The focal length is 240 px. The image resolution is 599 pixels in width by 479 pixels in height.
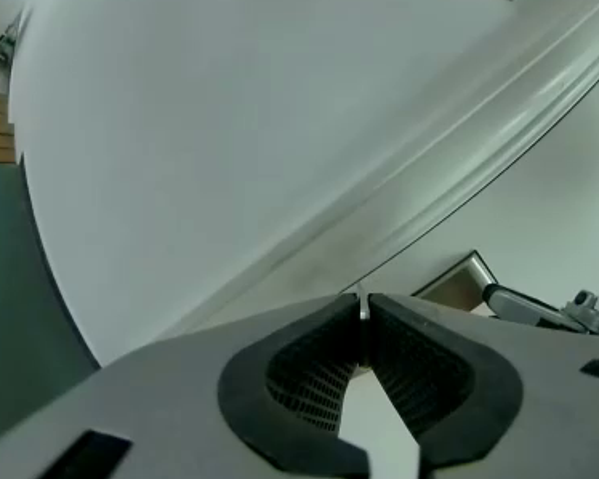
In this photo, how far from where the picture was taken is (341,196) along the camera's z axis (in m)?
0.296

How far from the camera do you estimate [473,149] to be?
9.06 inches

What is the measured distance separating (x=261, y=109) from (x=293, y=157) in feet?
0.297

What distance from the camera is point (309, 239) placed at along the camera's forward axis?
1.061 feet

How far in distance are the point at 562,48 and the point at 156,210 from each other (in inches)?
28.09

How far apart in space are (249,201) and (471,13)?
1.409 ft

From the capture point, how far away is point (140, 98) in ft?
1.374

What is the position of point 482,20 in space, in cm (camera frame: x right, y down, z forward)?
(23.9, -29.2, 17.8)

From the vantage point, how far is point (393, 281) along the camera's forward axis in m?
0.321

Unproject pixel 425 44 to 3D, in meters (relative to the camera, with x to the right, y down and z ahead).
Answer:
(0.157, -0.254, 0.220)

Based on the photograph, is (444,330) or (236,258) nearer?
(444,330)

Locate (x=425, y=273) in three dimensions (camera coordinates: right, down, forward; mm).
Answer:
(166, 52, 304)

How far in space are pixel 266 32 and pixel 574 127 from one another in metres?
0.494

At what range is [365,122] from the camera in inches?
10.88

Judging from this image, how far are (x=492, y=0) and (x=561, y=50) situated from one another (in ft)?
0.415

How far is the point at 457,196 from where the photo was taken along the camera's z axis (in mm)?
261

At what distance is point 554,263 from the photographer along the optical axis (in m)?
0.236

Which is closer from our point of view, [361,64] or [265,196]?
[361,64]

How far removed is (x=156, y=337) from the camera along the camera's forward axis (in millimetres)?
520

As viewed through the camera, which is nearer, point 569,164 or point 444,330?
point 444,330

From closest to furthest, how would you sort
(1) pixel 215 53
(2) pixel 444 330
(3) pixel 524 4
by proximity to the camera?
(2) pixel 444 330, (3) pixel 524 4, (1) pixel 215 53

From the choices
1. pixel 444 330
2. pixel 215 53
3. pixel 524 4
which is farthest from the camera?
pixel 215 53

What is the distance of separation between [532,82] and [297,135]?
13.05 inches
